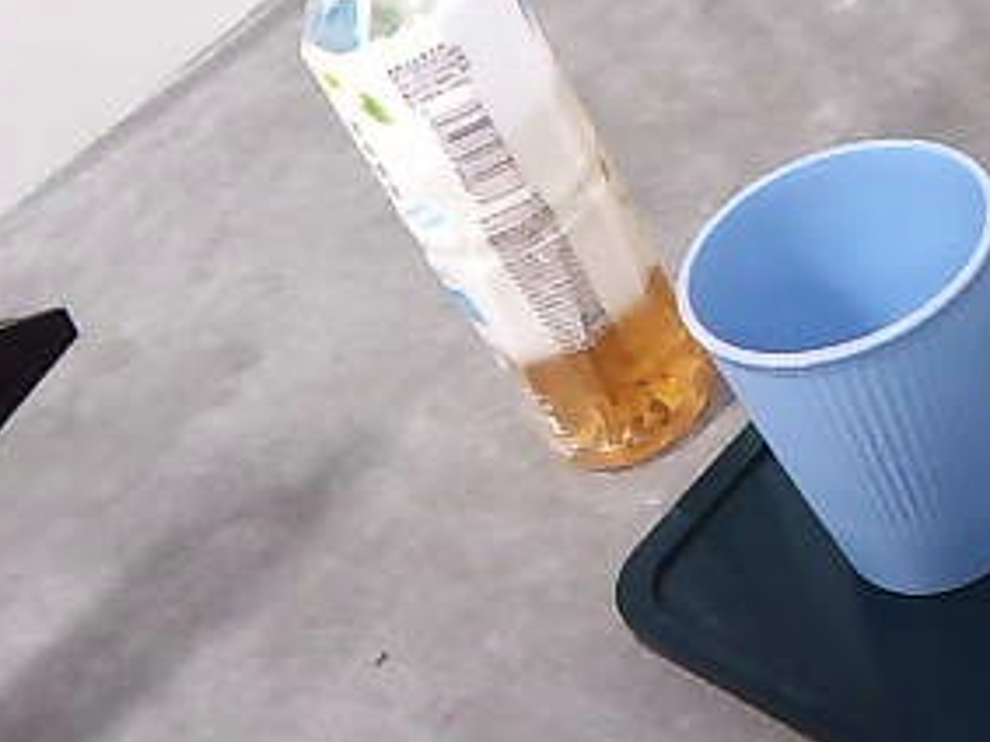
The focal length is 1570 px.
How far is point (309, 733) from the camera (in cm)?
50.0
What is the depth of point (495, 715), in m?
0.477
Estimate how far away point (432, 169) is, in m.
0.432
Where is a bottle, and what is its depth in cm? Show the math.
Location: (428, 54)
Edges: (389, 195), (574, 95)
Span in pixels = sqrt((574 - 389)^2 + (195 - 95)^2) = 210 px
True span ≈ 6.0 cm
Distance = focal length * true span / span in pixels = 1570 * 6.0 / 210 = 44.9 cm
